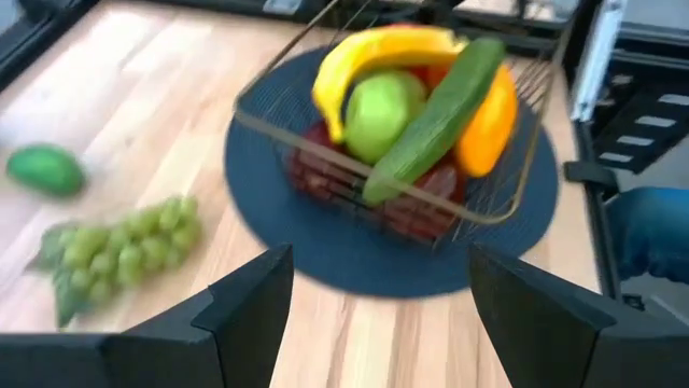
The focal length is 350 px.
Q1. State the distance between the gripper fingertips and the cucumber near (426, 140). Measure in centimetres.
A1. Around 17.3 centimetres

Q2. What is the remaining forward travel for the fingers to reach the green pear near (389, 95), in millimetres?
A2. Around 203 millimetres

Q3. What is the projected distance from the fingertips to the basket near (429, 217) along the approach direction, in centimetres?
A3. Around 17.8 centimetres

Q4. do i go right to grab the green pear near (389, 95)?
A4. Yep

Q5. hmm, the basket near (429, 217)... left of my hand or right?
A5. Right

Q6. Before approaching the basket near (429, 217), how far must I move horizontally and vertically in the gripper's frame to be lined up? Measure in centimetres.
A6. 5.9 centimetres to the right / 6.2 centimetres down

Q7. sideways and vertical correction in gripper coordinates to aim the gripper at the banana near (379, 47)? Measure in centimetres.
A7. 1.9 centimetres to the right / 7.6 centimetres up

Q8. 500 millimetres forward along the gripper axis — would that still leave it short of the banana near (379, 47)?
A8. Nope

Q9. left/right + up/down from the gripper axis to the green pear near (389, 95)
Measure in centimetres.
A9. 2.4 centimetres to the right / 3.6 centimetres up

